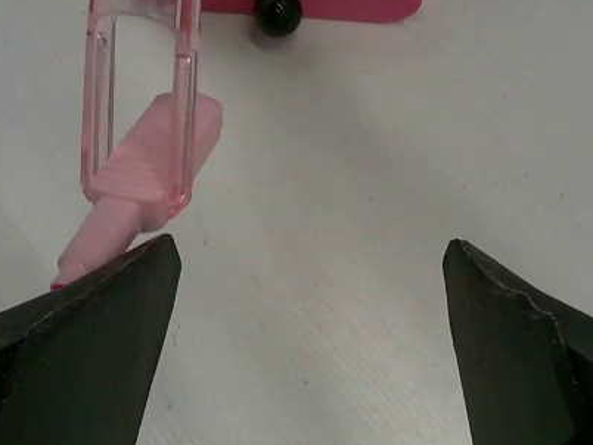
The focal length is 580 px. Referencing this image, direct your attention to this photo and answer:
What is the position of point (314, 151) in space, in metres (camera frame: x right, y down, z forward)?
(0.012, -0.044, 0.355)

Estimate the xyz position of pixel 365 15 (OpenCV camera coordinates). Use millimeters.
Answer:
(45, -137, 372)

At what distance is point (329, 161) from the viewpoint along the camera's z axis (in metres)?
0.353

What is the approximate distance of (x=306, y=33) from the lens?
378 millimetres

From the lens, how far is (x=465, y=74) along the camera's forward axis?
0.370 meters

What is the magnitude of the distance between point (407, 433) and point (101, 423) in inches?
9.37

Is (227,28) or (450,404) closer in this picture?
(450,404)

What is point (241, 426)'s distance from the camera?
312 mm

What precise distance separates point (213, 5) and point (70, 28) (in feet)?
0.308

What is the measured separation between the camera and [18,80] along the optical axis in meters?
0.366

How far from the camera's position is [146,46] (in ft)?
1.224

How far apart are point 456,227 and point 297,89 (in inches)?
5.21

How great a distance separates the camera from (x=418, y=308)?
329mm

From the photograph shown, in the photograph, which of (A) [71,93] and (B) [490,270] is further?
(A) [71,93]

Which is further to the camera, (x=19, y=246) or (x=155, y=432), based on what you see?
(x=19, y=246)

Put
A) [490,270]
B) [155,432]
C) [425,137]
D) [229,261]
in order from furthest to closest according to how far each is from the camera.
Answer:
[425,137] > [229,261] > [155,432] > [490,270]

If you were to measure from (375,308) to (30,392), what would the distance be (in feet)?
0.857

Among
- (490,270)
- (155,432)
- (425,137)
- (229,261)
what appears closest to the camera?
(490,270)

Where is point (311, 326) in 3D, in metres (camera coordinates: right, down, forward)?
(0.009, 0.058, 0.326)

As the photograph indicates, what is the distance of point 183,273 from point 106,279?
222 millimetres

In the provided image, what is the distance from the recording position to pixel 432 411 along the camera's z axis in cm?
31.4

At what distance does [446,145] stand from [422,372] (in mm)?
139

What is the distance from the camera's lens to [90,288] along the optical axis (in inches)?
4.30
